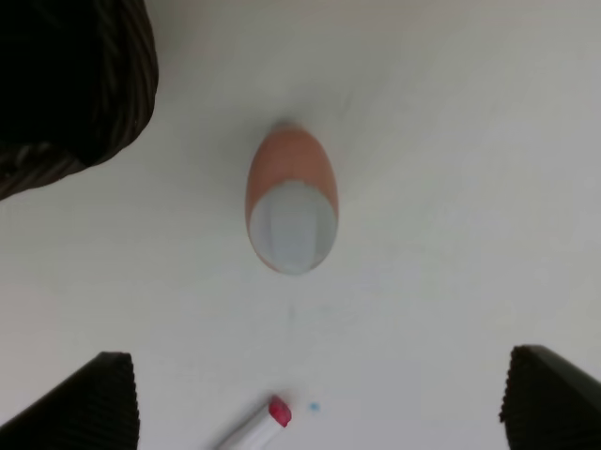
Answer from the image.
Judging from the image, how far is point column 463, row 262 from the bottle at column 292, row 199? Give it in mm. About 145 mm.
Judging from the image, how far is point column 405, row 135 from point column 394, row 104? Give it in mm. About 15 mm.
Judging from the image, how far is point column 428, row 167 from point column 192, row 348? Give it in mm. About 147 mm.
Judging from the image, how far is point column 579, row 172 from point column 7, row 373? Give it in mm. About 299 mm.
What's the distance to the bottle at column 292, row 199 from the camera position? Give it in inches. About 6.7 in.
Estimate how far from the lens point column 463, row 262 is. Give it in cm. About 28.7 cm.
